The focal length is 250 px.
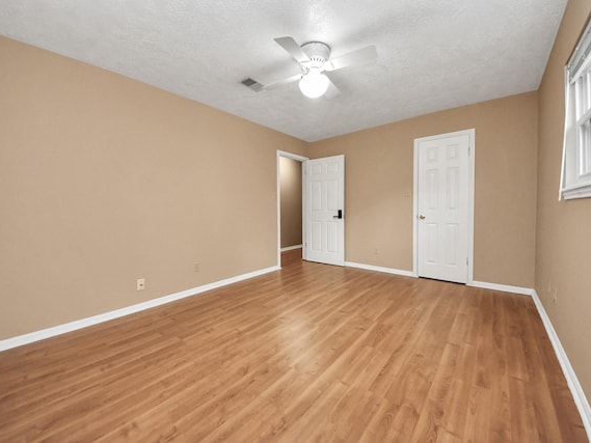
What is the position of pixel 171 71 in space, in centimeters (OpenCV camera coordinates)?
(-132, -160, 269)

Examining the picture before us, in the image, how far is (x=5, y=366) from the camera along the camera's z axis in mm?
1870

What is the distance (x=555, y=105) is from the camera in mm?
2349

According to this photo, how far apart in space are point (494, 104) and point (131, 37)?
4.31 meters

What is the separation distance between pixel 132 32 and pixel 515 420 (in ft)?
12.3

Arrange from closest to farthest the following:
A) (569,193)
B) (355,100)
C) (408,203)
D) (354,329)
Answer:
(569,193), (354,329), (355,100), (408,203)

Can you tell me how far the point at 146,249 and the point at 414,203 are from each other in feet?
12.9

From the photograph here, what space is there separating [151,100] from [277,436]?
11.4ft

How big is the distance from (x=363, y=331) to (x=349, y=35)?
2.62 metres

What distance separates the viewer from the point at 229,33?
7.00ft

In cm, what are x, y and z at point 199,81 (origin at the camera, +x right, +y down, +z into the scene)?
(-110, -162, 292)

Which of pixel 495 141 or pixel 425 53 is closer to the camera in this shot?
pixel 425 53

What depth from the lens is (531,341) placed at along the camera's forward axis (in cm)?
216

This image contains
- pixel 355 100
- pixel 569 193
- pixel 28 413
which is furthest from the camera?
pixel 355 100

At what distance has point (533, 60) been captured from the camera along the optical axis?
256 centimetres

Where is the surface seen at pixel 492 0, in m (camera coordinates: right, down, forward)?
(1.40, -1.58, 1.83)

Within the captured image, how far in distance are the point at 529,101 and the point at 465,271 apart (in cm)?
235

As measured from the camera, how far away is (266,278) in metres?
4.20

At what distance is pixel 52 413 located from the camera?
144 cm

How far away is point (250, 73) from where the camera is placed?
9.02 feet

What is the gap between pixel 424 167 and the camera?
4070mm

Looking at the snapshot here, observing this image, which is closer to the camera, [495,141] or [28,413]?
[28,413]
